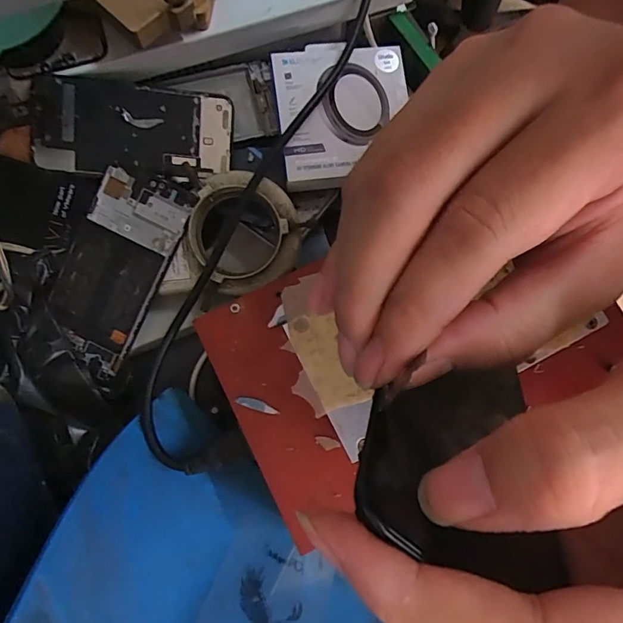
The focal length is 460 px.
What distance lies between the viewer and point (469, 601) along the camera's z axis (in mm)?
91

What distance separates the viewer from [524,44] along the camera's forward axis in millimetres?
115

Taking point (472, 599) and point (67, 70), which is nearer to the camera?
point (472, 599)

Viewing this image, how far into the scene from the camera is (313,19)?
1.228 feet

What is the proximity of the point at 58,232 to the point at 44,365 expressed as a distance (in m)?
0.101

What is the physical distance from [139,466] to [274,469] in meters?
0.089

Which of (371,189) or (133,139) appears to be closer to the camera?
(371,189)

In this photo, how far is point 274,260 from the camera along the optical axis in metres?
0.340

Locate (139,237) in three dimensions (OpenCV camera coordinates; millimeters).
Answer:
(-128, -55, 339)

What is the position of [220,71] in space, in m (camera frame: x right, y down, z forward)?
(-0.077, -0.203, 0.387)

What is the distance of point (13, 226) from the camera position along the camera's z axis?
0.348m

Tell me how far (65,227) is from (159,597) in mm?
266

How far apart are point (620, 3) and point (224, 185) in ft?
0.844

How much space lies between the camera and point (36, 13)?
24.3 cm

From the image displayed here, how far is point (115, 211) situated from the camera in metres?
0.340

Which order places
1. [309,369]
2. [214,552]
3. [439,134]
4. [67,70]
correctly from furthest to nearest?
[67,70]
[214,552]
[309,369]
[439,134]

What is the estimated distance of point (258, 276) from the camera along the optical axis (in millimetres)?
340

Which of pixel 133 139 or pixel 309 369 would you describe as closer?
pixel 309 369

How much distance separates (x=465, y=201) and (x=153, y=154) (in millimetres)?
305

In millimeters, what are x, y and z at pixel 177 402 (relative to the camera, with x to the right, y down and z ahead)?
(-99, 67, 336)

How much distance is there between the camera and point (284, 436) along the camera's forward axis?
0.942 ft

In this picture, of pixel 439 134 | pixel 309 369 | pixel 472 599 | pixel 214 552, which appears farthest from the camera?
pixel 214 552

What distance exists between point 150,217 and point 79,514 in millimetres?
202
